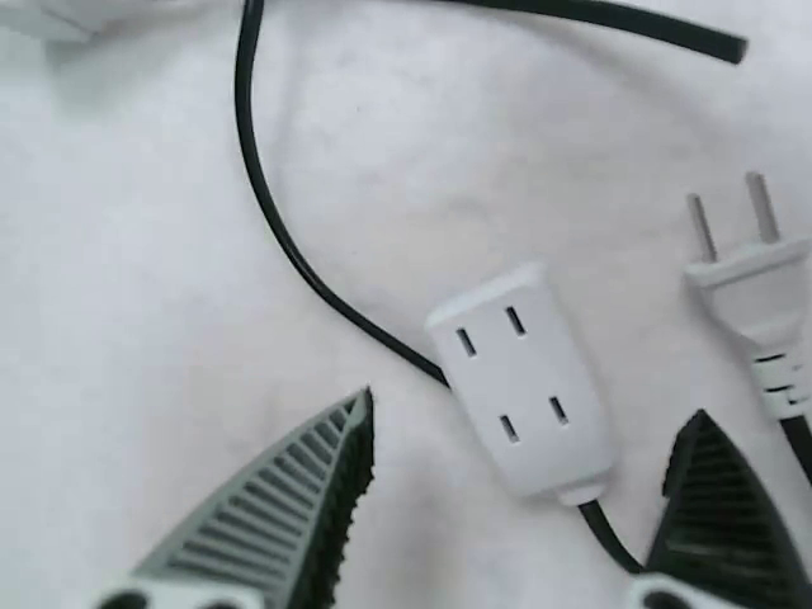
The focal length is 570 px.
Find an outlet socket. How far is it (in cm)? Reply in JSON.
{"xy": [519, 374], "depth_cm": 12.9}
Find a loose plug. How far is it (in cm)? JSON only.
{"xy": [750, 287], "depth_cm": 12.2}
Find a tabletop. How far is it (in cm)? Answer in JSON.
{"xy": [151, 255], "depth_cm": 16.7}
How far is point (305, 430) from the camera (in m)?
0.110
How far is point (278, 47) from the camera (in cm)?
14.9
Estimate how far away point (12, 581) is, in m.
0.200
